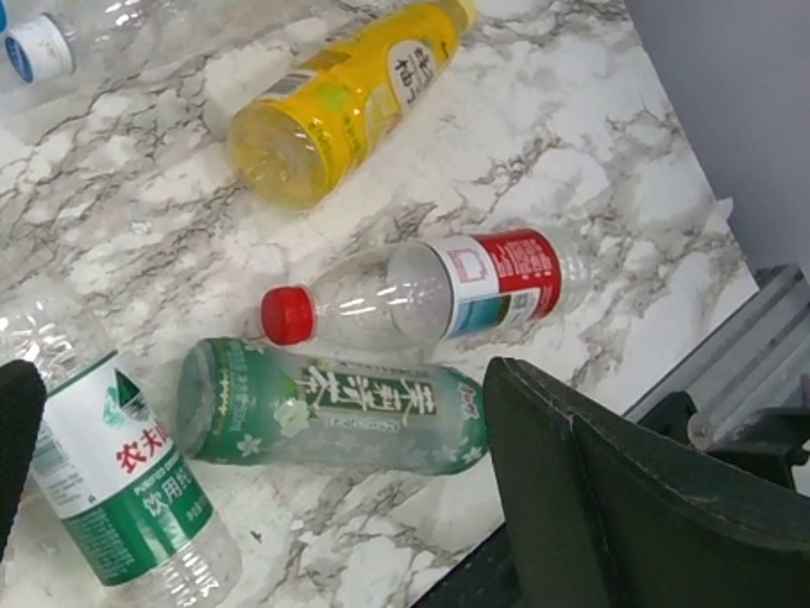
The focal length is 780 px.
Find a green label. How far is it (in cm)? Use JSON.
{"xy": [136, 528], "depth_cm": 34.2}
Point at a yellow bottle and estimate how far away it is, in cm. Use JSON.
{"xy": [310, 129], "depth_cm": 41.0}
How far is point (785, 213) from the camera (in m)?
0.696
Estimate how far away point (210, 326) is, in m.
0.443
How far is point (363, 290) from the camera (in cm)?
44.3
